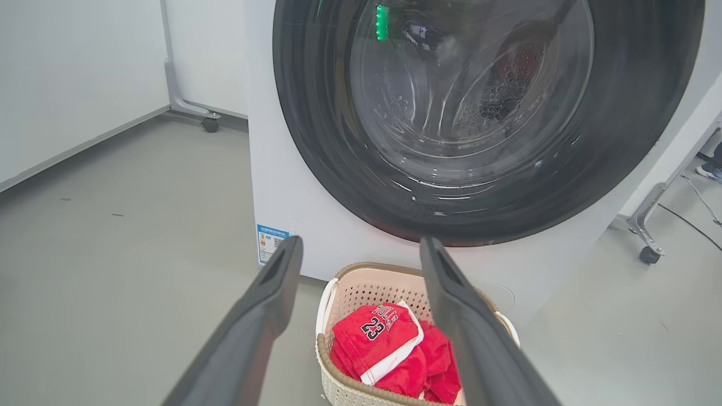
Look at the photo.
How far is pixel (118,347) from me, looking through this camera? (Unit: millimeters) Approximately 434 mm.
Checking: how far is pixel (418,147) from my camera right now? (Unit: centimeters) About 45.5 cm from the camera.
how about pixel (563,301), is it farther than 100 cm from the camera nope
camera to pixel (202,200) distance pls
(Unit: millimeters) Its depth is about 764 mm.
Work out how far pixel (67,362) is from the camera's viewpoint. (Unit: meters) Around 0.399 m.
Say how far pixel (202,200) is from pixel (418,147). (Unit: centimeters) Looks like 59.1 cm.
